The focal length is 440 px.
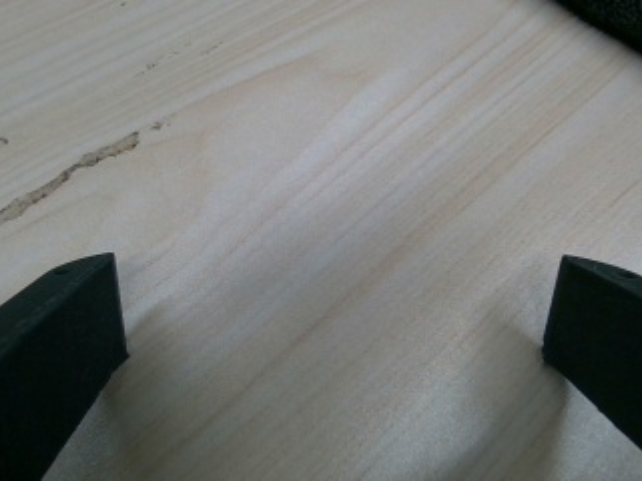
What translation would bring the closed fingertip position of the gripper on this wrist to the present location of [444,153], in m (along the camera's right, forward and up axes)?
(0.032, 0.011, 0.032)

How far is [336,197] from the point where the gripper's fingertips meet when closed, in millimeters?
19

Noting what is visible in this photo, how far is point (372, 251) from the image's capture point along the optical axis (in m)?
0.110

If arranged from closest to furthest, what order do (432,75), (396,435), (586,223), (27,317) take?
1. (27,317)
2. (396,435)
3. (586,223)
4. (432,75)

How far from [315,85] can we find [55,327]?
101mm

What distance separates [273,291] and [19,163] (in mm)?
81

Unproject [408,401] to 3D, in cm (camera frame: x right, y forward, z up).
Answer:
(1.9, 9.4, -3.5)

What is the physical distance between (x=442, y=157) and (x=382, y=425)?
0.073m

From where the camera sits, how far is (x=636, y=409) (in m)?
0.068

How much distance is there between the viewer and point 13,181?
11.3cm

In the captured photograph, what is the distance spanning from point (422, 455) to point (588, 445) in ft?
0.114

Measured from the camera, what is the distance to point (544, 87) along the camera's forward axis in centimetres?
13.8

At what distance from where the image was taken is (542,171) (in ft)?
0.406

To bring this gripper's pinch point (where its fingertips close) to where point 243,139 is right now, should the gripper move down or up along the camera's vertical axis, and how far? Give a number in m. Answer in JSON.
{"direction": "up", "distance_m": 0.036}

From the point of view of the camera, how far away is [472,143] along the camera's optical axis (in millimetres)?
127

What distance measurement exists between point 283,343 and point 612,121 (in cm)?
11.7

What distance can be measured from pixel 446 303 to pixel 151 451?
0.072 m

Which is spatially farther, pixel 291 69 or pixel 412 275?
pixel 291 69

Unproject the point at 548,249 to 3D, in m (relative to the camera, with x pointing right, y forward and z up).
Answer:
(0.057, 0.113, -0.002)

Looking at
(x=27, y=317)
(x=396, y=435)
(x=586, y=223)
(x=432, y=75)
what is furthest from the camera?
(x=432, y=75)

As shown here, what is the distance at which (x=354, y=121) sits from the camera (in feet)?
0.421

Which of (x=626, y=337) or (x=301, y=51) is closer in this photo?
(x=626, y=337)

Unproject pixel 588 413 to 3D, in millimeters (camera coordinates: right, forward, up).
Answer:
(57, 96, -37)

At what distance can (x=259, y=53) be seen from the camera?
139mm

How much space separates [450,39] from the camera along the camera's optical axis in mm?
146

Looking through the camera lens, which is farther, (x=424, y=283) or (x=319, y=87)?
(x=319, y=87)

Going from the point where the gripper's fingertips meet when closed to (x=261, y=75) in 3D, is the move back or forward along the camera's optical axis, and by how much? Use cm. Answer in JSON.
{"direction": "forward", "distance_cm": 2.1}
